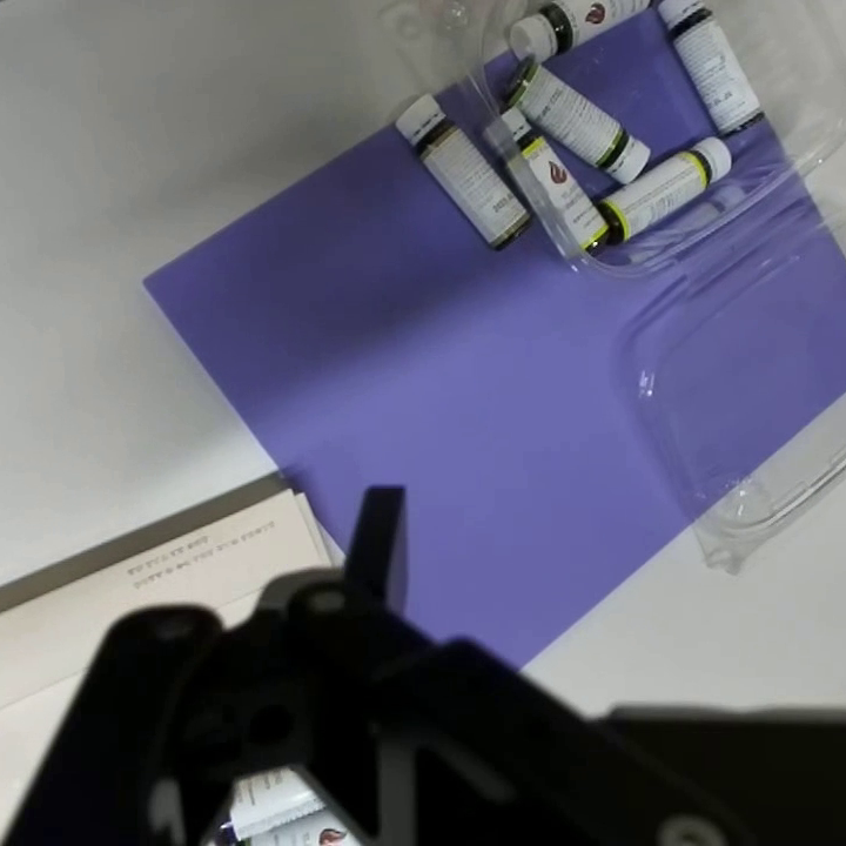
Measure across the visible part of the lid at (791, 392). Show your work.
Real span ≈ 15.7 cm
Edge pixels: (712, 239), (837, 480)
Apparent span = √((837 − 712)² + (480 − 239)²) = 271 px
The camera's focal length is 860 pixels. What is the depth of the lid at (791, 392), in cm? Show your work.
Depth = focal length × real span / apparent span = 860 × 15.7 / 271 = 49.8 cm
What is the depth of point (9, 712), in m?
0.368
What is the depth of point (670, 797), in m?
0.074
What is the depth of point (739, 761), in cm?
9.0
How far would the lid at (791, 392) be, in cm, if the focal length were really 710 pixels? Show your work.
Depth = focal length × real span / apparent span = 710 × 15.7 / 271 = 41.1 cm
